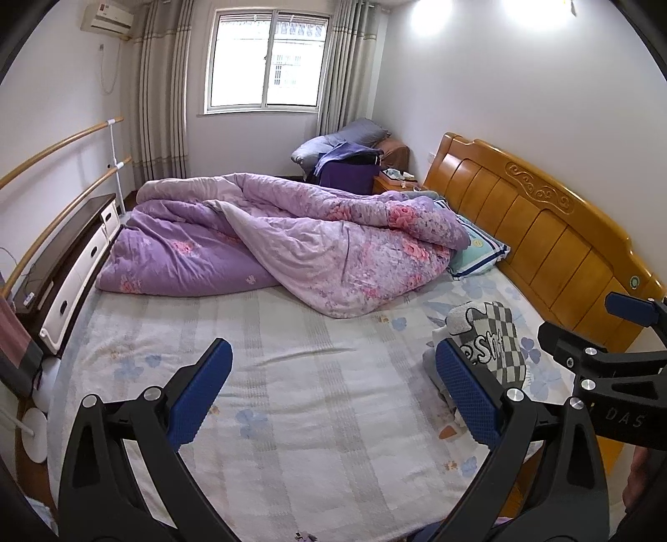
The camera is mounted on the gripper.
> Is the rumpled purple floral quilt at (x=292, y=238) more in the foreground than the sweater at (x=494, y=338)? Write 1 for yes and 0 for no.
0
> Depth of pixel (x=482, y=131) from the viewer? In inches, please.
Around 53.0 in
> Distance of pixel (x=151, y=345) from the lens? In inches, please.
Around 25.2 in
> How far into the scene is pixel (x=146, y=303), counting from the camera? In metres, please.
Around 0.763 m
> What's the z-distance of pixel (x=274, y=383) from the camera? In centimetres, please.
Around 65.0 cm
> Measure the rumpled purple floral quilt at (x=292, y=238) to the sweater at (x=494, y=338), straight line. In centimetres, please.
Around 77.5 cm
